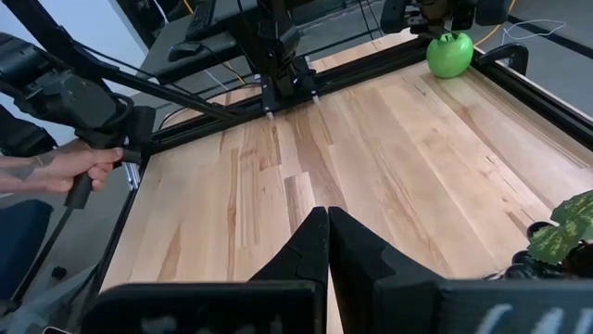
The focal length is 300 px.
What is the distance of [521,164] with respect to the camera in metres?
0.400

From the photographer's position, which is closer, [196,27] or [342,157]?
[342,157]

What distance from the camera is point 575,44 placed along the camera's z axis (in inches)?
73.87

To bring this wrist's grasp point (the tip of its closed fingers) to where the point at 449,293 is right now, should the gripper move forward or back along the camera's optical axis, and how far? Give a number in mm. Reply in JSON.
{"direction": "back", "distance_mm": 75}

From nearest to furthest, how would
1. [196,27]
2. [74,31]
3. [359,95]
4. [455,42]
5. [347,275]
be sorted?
[347,275] → [455,42] → [359,95] → [196,27] → [74,31]

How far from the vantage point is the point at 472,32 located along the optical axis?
236.8 centimetres

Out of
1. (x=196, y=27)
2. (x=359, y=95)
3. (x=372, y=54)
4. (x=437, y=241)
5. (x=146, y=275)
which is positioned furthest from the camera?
(x=196, y=27)

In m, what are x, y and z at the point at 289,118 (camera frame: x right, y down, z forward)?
(-0.027, -0.104, 0.647)

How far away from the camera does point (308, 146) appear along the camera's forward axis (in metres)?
0.562

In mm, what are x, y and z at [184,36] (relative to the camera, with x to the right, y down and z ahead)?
(-437, -482, 1107)

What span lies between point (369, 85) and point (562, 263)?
21.33 inches

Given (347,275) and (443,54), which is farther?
(443,54)

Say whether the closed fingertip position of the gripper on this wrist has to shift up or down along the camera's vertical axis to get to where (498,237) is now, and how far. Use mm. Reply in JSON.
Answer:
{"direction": "down", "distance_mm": 64}

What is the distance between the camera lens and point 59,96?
329 mm

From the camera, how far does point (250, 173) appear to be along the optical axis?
55.4 centimetres

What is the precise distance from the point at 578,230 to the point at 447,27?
0.575m

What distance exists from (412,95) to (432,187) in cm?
23.5

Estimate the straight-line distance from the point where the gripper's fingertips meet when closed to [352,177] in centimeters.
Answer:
37.0

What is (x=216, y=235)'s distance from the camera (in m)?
0.471

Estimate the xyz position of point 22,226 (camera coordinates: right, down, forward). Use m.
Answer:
(-1.105, 0.238, 1.171)

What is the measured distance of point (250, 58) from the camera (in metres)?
0.983

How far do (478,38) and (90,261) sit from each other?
3.055 m

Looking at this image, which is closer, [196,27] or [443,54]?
[443,54]

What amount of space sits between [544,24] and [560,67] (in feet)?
1.993

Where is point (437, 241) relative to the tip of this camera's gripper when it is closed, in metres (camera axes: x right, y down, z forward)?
(0.154, 0.072, 0.252)

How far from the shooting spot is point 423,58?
0.651 metres

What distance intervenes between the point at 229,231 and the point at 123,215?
0.255m
